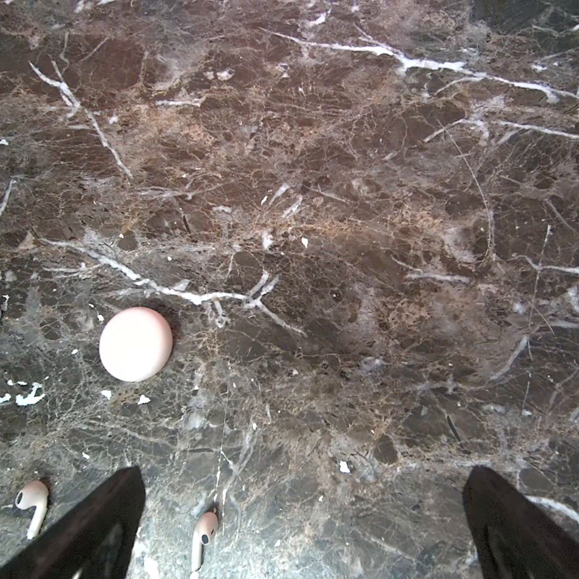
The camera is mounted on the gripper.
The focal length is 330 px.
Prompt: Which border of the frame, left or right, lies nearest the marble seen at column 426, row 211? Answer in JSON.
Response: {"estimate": "right"}

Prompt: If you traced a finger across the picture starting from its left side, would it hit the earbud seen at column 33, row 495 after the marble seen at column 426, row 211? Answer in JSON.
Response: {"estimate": "no"}

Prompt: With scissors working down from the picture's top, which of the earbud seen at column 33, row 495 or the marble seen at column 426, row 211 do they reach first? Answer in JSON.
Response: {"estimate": "the marble"}

